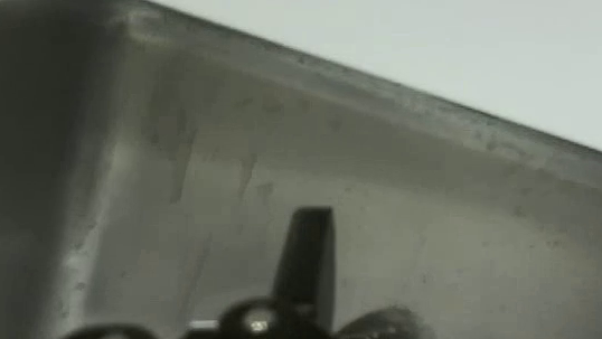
(1) The surface at (589, 152) vs the surface at (383, 236), which is nearer the lens?
Solution: The surface at (589, 152) sits closer.
(2) What depth would a depth sensor at the camera report for the surface at (384, 72)?
Solution: 40.0 centimetres or so.
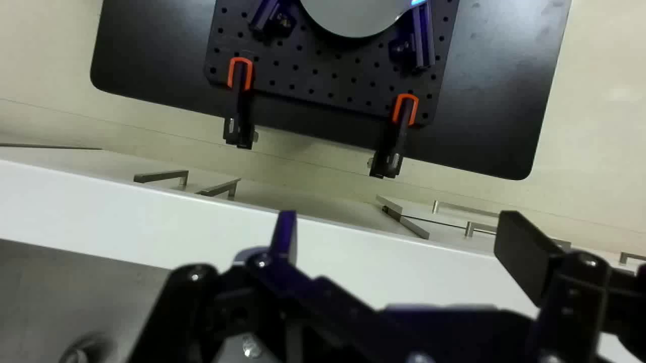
(3) The surface at (623, 277) vs the surface at (214, 62), which is nearer the lens?
Solution: The surface at (623, 277) sits closer.
(4) What depth would a depth sensor at the camera report for the surface at (23, 42)?
Solution: 135.0 centimetres or so.
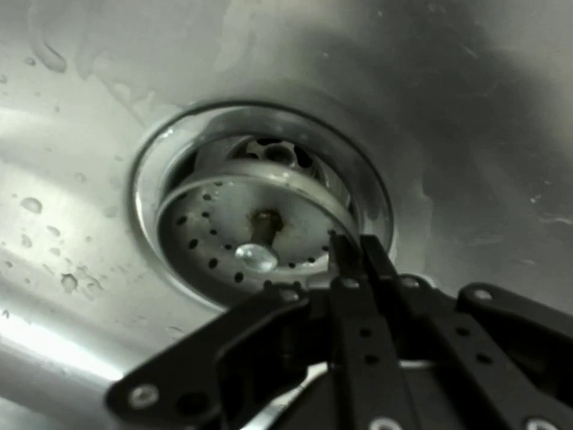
(5) The surface at (360, 163) vs the surface at (80, 370), which is nearer the lens?
Solution: The surface at (360, 163) sits closer.
(6) What depth would a depth sensor at the camera report for the surface at (236, 243)?
Solution: 19.5 centimetres or so.
